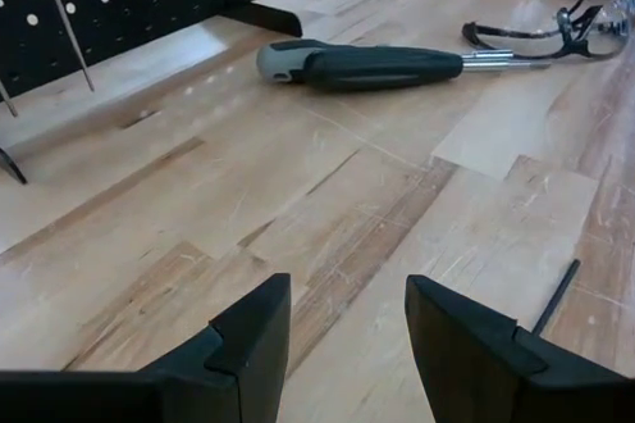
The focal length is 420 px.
<question>The thin black shaft near x=549, y=312 would fall on which page of a book spread, left or right, if the image is printed as-is?</question>
<answer>Right.</answer>
<question>Which sideways error, right or left from the camera's view, does the thin silver shaft near x=5, y=98 have when the gripper is the reference?</question>
<answer>Left.</answer>
<question>Listing them right to left as the camera sees them, which should I name first, the thin black shaft near x=549, y=312 or the thin silver shaft near x=5, y=98?</question>
<answer>The thin black shaft.</answer>
